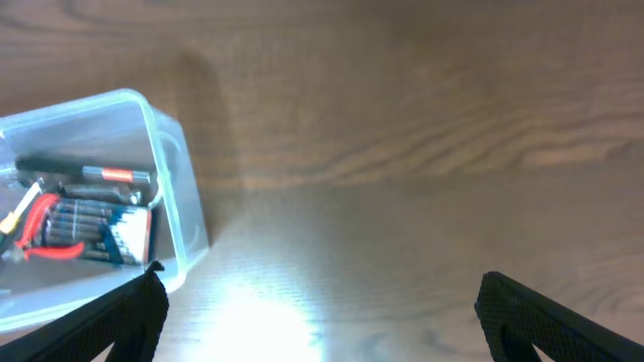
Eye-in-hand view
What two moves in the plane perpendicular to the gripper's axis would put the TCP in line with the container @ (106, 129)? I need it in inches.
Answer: left: 10.1, then down: 1.4
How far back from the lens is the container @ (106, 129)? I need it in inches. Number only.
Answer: 15.3
